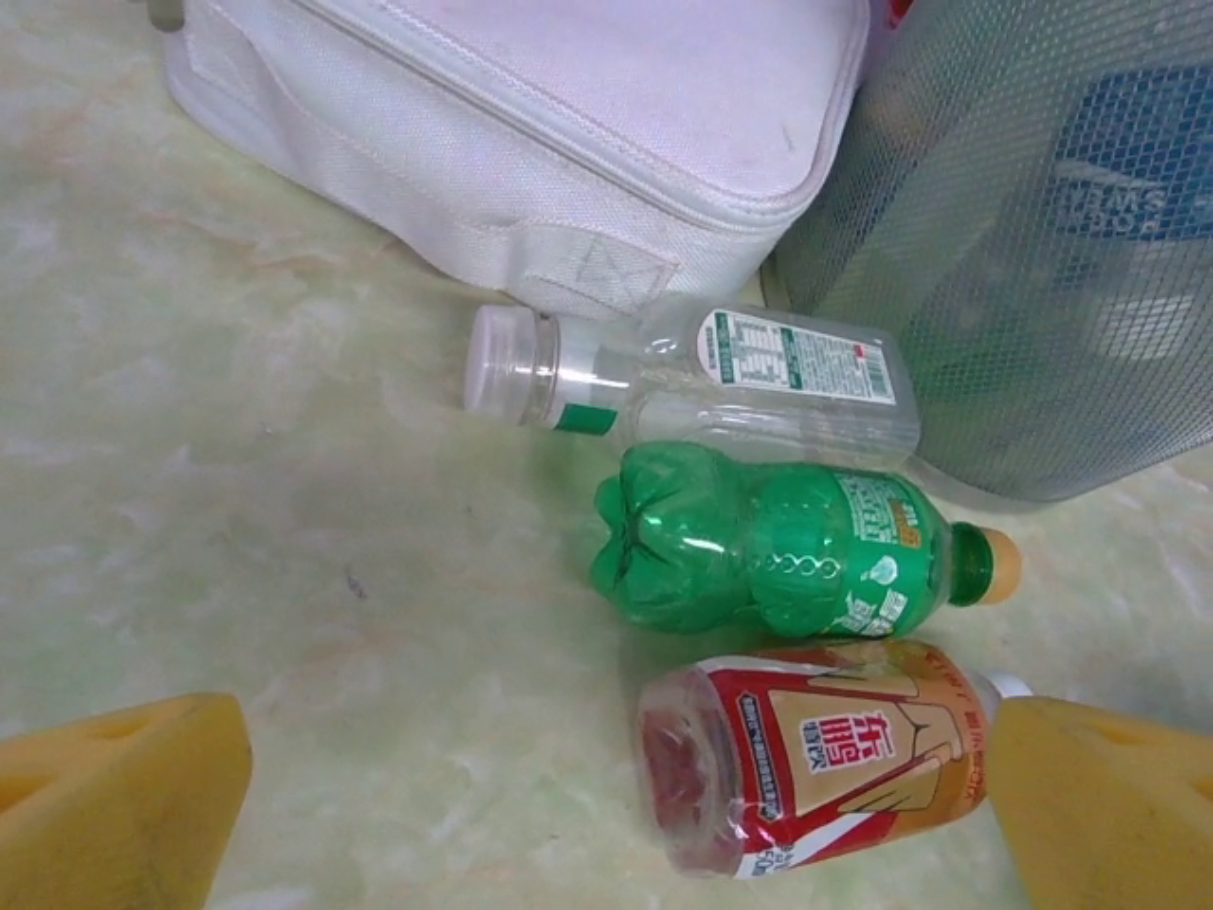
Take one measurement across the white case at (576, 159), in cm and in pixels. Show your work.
Real size ≈ 21.9 cm
Edge pixels: (260, 159), (832, 159)
Apparent size = 832 - 260 = 572 px
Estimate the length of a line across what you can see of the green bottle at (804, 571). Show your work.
Real size ≈ 5.6 cm
Edge pixels: (802, 636), (810, 464)
Apparent size = sqrt((810 - 802)^2 + (636 - 464)^2) = 172 px
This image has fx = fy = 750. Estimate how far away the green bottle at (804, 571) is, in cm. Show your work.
Distance = focal length * real size / apparent size = 750 * 5.6 / 172 = 24.4 cm
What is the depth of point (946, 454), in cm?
31.7
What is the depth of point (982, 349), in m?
0.28
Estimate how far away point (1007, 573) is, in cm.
27.3
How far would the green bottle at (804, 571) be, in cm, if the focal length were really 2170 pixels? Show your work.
Distance = focal length * real size / apparent size = 2170 * 5.6 / 172 = 70.7 cm
